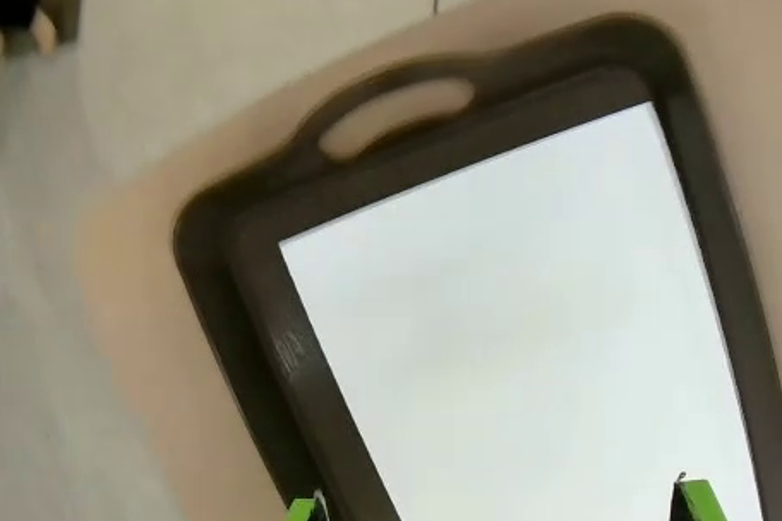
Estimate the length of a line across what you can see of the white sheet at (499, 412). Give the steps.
Physical size ≈ 21.3 cm
Edge pixels: (374, 461), (719, 328)
Size in pixels = √((719 - 374)² + (461 - 328)²) = 370 px
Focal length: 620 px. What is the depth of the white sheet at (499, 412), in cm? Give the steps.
Distance = focal length · physical size / size in pixels = 620 · 21.3 / 370 = 35.7 cm
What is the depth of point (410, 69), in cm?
27.5
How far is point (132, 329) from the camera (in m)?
0.376
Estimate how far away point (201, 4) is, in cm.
115.3
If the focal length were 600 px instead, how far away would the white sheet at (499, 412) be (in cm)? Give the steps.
Distance = focal length · physical size / size in pixels = 600 · 21.3 / 370 = 34.5 cm
